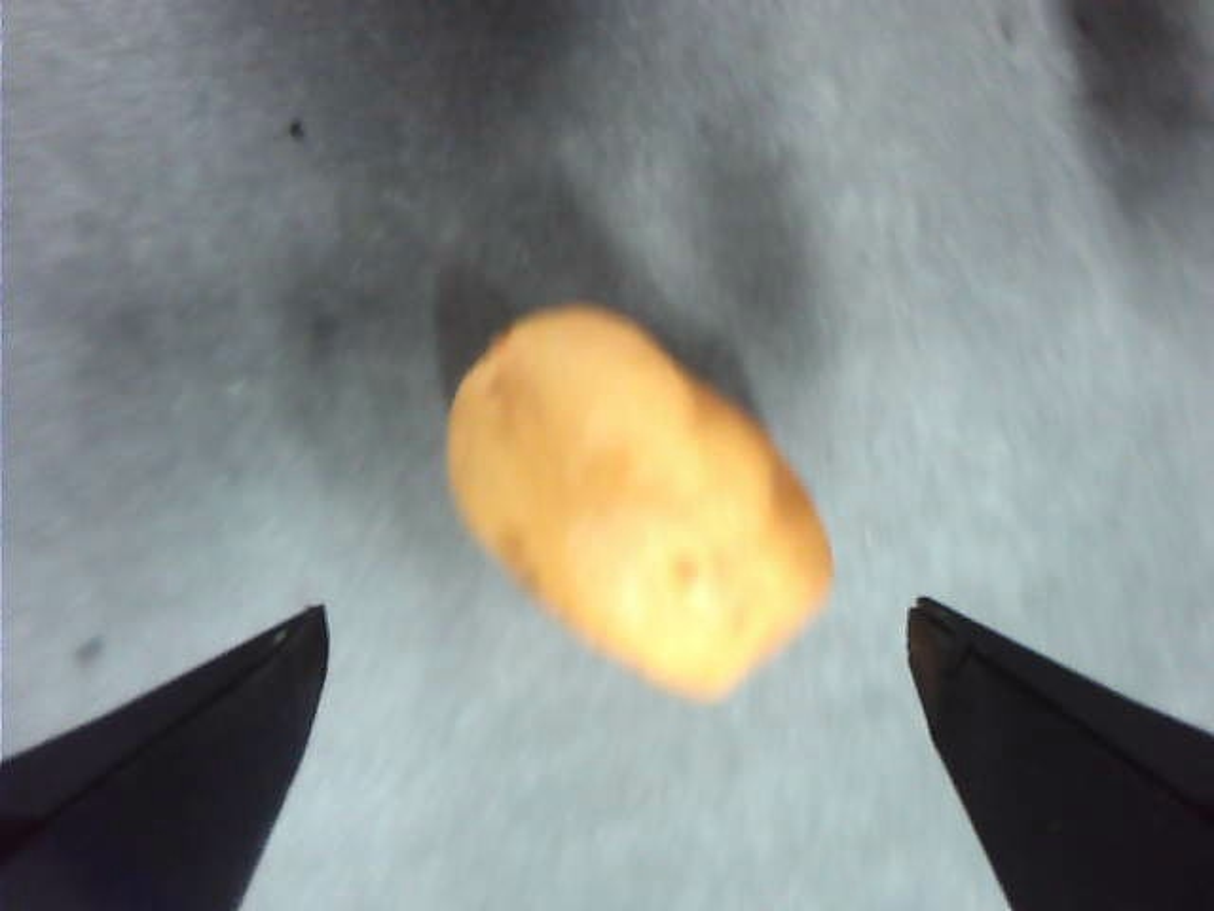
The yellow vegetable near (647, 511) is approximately 5.7 centimetres in width.
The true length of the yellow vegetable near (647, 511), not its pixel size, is 9.0 centimetres.
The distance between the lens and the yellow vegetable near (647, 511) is 17.0 centimetres.
